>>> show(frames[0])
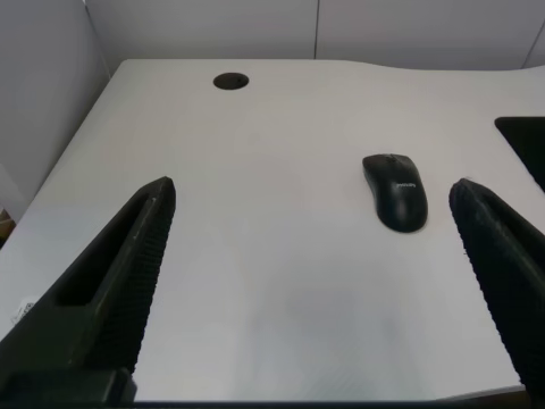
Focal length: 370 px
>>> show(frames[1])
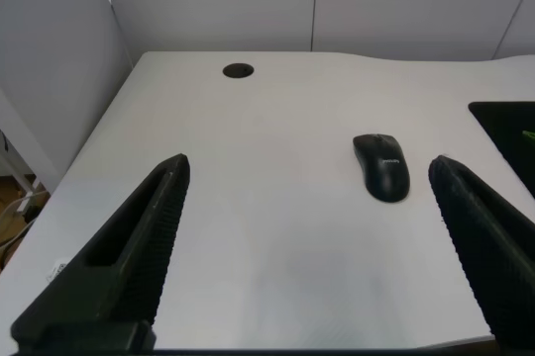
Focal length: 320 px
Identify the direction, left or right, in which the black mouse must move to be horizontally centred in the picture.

left

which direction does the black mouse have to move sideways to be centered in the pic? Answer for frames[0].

left

